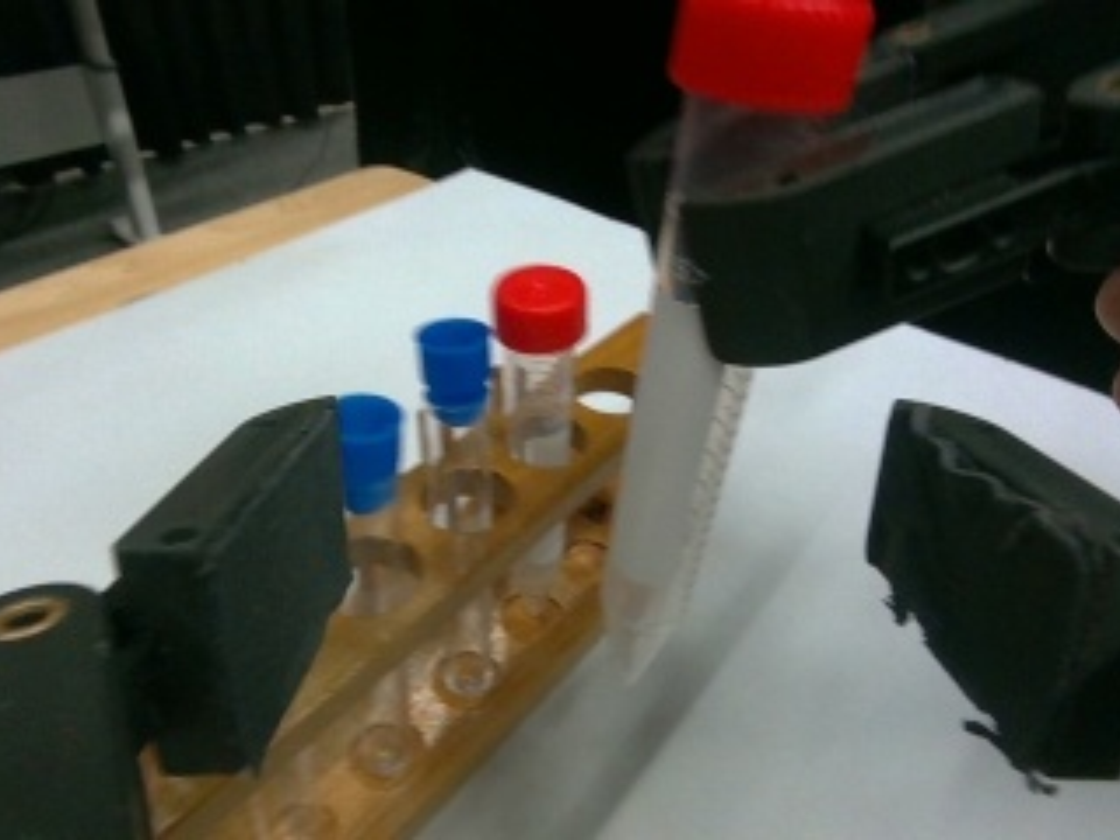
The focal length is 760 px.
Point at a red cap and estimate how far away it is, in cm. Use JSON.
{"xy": [768, 54], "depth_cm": 8.2}
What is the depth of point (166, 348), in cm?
36.7
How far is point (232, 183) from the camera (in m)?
2.00
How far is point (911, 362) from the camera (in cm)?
39.8
